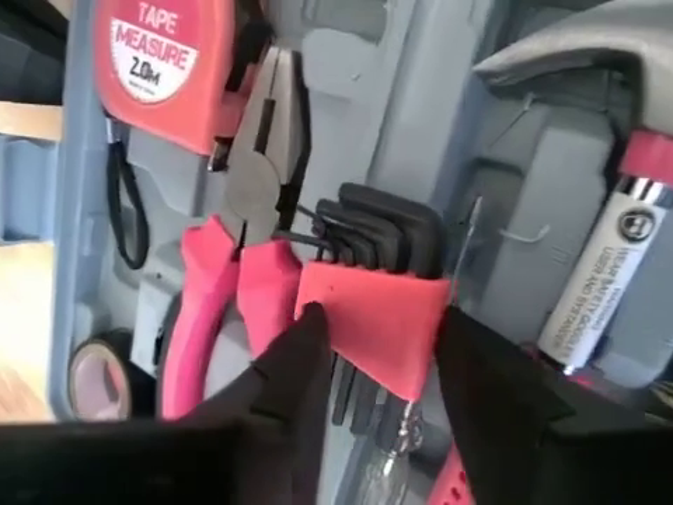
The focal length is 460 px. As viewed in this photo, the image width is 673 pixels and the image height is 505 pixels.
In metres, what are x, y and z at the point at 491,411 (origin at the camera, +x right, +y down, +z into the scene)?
(0.026, 0.026, 0.075)

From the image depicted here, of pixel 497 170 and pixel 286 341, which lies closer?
pixel 286 341

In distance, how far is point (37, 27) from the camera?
0.510ft

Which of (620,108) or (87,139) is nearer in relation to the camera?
(620,108)

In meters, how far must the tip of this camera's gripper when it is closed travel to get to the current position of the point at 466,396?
0.03

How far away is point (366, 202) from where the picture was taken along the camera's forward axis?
0.346ft

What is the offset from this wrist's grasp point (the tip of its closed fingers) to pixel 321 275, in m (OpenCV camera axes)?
(-0.018, -0.013, 0.002)

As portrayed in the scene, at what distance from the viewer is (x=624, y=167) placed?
3.36 inches

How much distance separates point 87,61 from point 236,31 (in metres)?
0.07

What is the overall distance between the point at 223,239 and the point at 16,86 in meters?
0.10

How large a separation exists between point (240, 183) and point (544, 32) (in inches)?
3.40

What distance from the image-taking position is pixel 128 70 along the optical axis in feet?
0.46

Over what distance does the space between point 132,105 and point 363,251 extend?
0.09 metres

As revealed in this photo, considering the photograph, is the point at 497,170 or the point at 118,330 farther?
the point at 118,330

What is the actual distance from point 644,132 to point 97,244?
19.2 cm

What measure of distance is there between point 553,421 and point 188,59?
0.12 meters

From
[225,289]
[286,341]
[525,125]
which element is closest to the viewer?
[286,341]

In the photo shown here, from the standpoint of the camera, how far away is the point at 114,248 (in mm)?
192

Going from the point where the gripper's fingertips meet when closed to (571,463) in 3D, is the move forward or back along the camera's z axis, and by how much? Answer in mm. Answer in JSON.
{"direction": "back", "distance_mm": 55}

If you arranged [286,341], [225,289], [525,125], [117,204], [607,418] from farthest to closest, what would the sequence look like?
[117,204] > [225,289] > [525,125] > [286,341] > [607,418]

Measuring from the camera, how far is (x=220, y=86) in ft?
0.42

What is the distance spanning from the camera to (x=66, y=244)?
187 mm

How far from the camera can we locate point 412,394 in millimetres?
101

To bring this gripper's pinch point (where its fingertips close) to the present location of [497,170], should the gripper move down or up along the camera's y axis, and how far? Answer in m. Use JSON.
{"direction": "up", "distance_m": 0.039}

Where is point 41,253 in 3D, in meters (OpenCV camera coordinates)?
(-0.149, 0.000, 0.233)

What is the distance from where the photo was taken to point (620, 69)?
0.288 feet

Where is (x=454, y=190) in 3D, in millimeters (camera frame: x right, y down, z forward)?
(29, -15, 109)
